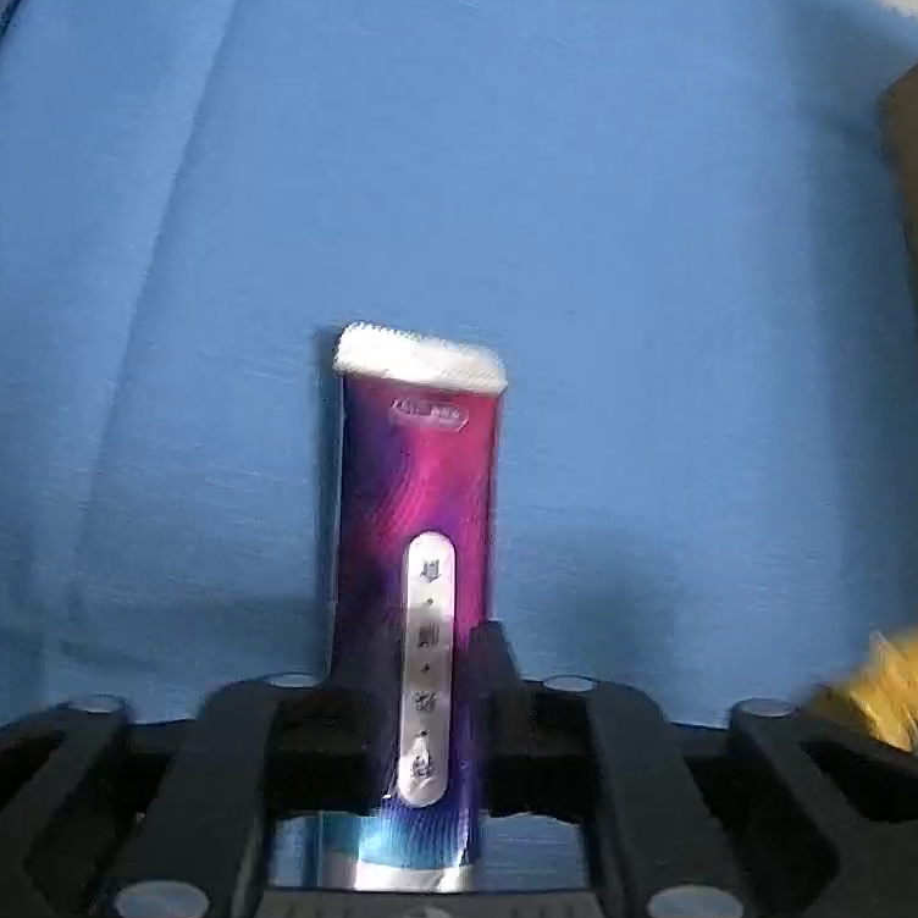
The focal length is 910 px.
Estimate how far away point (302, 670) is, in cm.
19.2
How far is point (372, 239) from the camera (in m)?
0.235
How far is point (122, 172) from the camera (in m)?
0.222
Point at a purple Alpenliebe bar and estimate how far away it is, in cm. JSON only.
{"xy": [421, 403], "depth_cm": 21.0}
